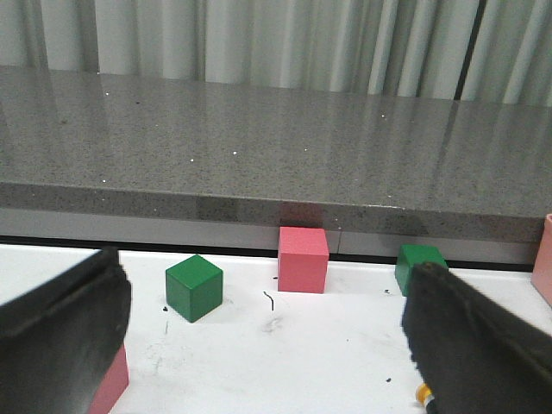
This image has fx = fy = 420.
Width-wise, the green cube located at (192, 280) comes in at 7.4 cm.
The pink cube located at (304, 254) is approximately 5.9 cm in width.
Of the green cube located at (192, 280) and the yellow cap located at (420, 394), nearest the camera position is the yellow cap.
